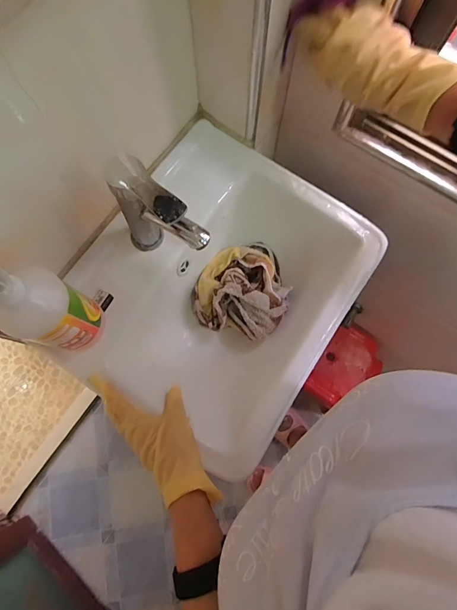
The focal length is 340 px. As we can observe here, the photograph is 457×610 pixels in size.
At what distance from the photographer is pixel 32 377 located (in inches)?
56.91

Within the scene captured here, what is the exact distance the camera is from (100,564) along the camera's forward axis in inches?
48.13

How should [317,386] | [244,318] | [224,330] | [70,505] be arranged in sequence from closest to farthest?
[244,318] < [224,330] < [317,386] < [70,505]

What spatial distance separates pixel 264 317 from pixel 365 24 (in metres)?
0.369

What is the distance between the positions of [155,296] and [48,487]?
1.181 m

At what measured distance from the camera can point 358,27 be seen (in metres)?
0.360

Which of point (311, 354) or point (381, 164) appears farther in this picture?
point (381, 164)

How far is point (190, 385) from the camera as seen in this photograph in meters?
0.538

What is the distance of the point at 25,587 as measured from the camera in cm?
101.4

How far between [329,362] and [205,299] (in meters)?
0.702

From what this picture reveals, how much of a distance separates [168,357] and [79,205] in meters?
0.252

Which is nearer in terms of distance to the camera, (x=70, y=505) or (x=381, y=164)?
(x=381, y=164)

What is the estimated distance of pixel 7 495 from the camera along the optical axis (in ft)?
4.245

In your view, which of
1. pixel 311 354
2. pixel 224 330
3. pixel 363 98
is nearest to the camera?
pixel 363 98

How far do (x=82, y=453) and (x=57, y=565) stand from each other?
350 millimetres

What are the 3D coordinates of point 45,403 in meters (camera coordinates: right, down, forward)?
(-0.768, 0.416, 1.419)

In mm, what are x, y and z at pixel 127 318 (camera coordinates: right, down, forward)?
(-148, 21, 498)

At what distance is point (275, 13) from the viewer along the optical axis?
0.372m

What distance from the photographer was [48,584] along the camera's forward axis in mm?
1067

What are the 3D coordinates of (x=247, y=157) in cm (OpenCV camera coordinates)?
(3.1, -23.9, 54.9)

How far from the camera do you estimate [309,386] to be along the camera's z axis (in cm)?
109.6

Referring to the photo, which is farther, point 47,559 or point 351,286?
point 47,559

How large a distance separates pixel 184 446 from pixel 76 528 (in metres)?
1.184
